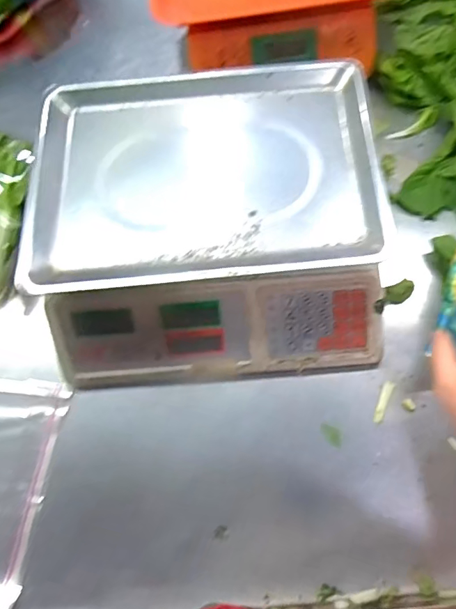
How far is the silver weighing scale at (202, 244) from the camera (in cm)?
49.6
